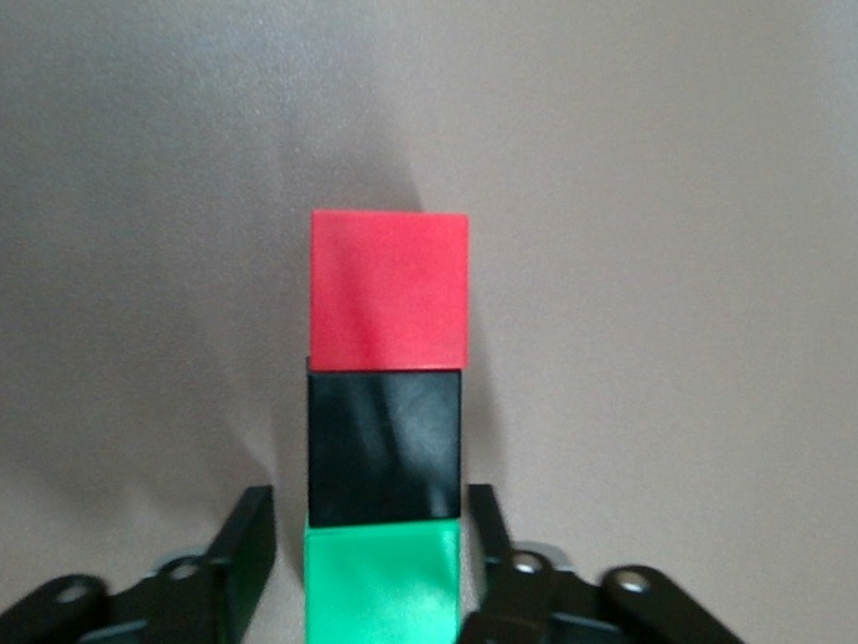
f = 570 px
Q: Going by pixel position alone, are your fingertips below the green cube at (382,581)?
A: Nope.
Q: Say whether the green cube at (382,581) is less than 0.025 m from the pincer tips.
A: Nope.
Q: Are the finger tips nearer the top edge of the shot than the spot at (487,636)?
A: Yep.
